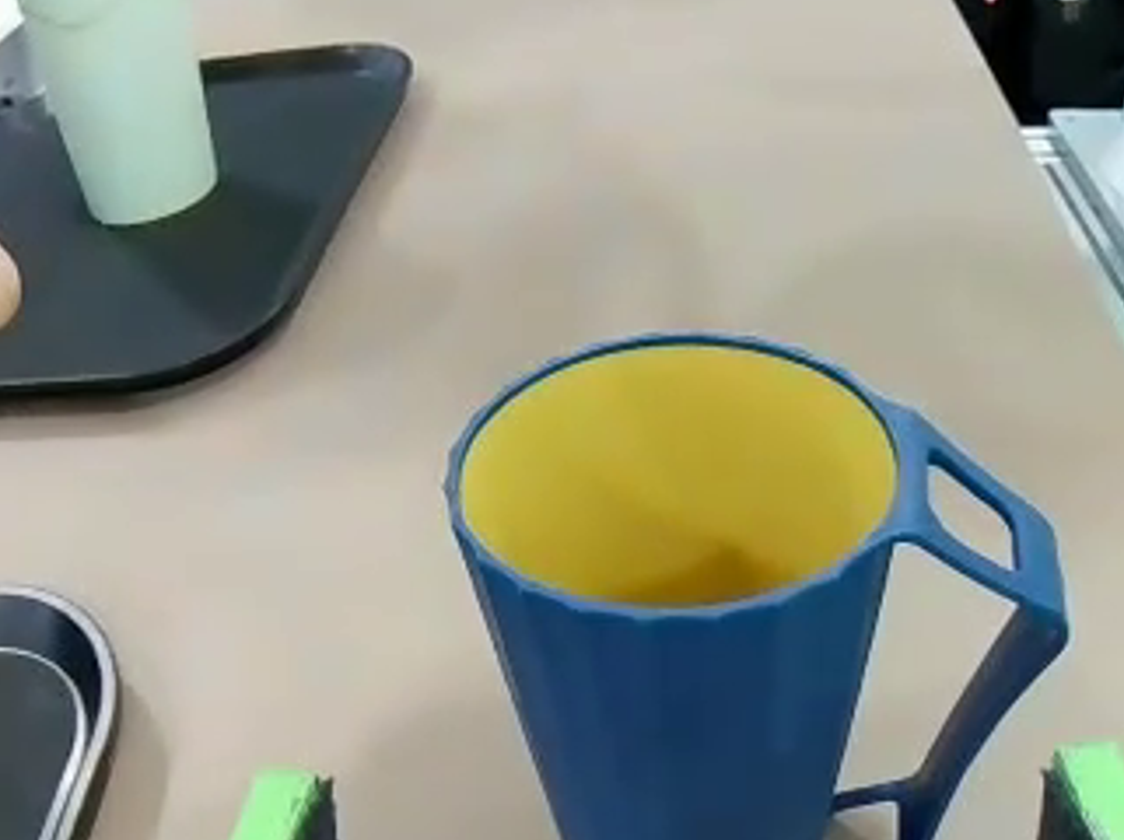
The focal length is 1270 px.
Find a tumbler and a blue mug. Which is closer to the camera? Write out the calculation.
Tumbler: pixel (113, 47), depth ≈ 50.5 cm
Blue mug: pixel (726, 635), depth ≈ 18.6 cm
Compare the depths: 18.6 < 50.5
Closer: blue mug
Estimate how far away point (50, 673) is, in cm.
32.6
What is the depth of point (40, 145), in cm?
63.6
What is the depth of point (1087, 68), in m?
2.608
